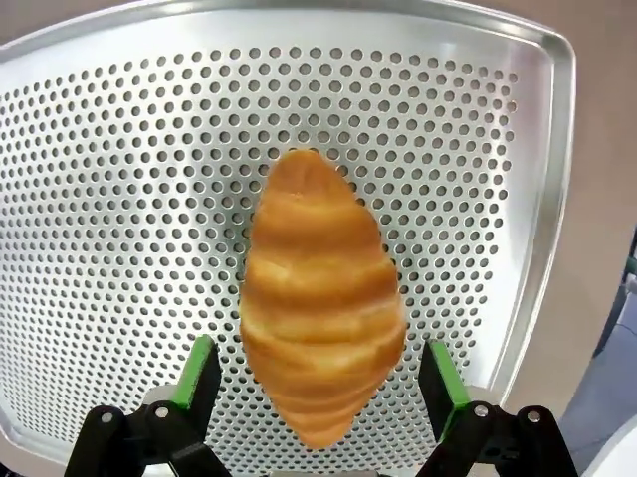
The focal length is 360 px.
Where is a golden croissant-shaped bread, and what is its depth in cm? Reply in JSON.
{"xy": [319, 297], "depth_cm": 12.3}
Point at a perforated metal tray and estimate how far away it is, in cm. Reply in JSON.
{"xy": [119, 149], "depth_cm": 14.0}
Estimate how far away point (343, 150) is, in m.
0.146
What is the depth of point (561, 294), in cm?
17.7
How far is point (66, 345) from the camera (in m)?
0.176
